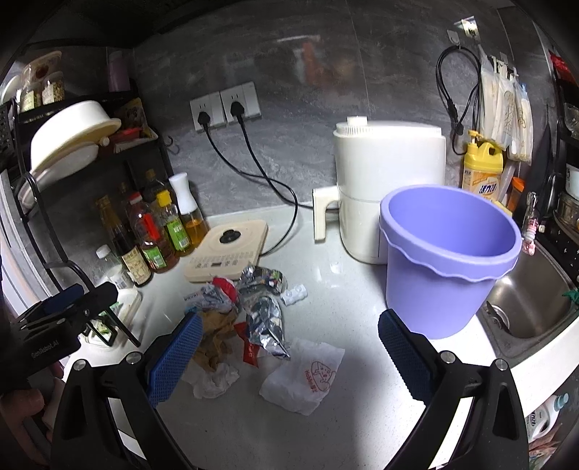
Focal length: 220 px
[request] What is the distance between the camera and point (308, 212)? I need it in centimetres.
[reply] About 59.5 centimetres from the camera.
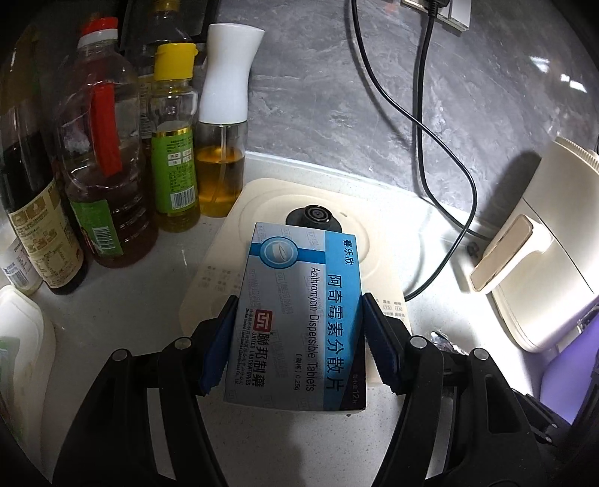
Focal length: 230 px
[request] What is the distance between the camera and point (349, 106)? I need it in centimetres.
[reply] About 23.5 centimetres from the camera.
